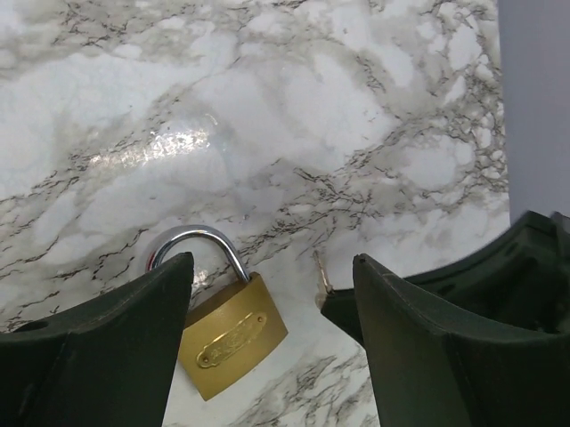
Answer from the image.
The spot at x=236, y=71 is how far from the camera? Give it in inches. 8.4
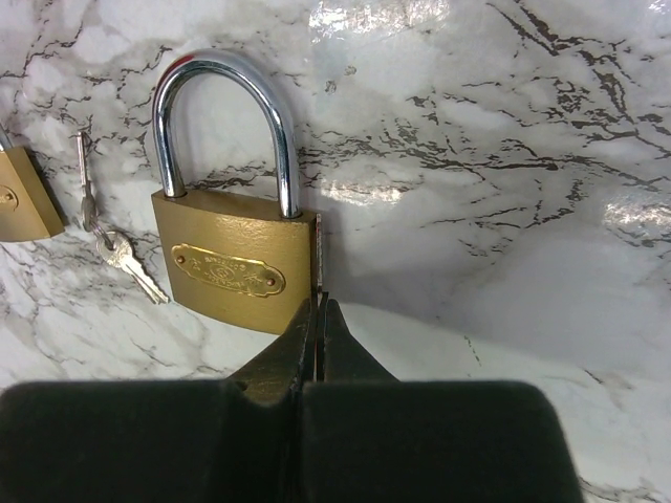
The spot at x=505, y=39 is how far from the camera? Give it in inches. 3.9
